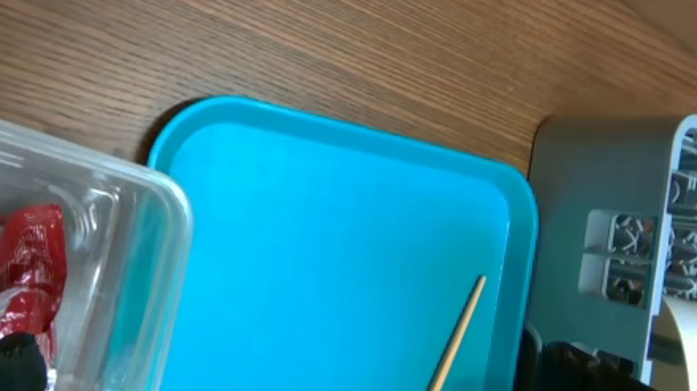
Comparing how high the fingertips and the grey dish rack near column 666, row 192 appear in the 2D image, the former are lower.
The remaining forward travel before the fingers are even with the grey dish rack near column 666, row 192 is 22.3 cm.
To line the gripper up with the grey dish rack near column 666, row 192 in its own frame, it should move 24.4 cm to the right and 8.1 cm down.
